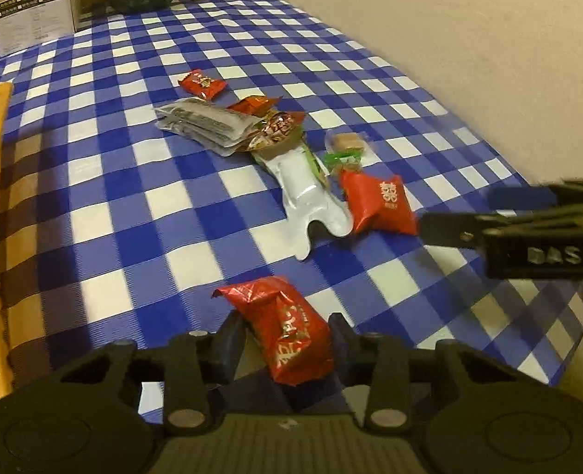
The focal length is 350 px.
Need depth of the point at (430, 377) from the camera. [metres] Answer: I'd say 0.09 metres.
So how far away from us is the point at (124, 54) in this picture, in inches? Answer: The point at (124, 54) sits about 14 inches away.
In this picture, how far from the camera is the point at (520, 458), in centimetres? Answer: Looks like 4 centimetres.
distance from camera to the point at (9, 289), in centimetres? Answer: It's 16 centimetres away.
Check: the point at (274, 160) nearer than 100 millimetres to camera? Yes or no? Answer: No
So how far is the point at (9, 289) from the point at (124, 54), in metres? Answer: Best guess: 0.32 metres.
